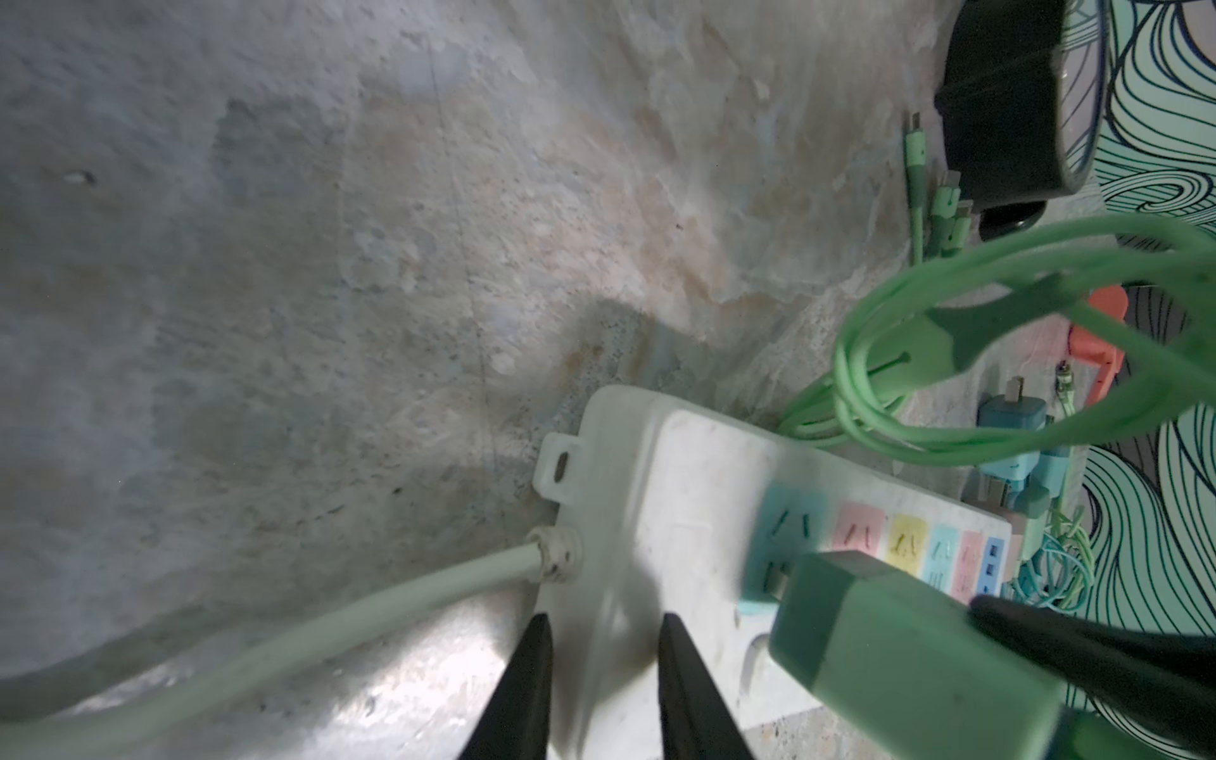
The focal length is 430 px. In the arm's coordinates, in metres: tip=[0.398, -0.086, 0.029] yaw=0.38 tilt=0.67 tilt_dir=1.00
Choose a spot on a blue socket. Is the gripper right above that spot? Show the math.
Blue socket: at (789, 526)
Spot straight below the gripper: (595, 638)
Gap right in the picture ≈ 0.059 m
Gap up in the picture ≈ 0.013 m
Picture right, in the arm's axes = (cos(yaw), sin(yaw)) = (cos(0.38), sin(0.38)) = (0.929, 0.371)
Picture up, in the arm's axes = (-sin(yaw), cos(yaw)) = (-0.371, 0.929)
Move = gap right × picture right + gap up × picture up = 0.059 × (0.929, 0.371) + 0.013 × (-0.371, 0.929) = (0.050, 0.034) m
Goal = tip + move = (0.398, -0.086) + (0.050, 0.034) = (0.448, -0.052) m
Distance to move = √(0.050² + 0.034²) = 0.060 m
Lined up (within 0.02 m)? 0.060 ≥ 0.02, so no
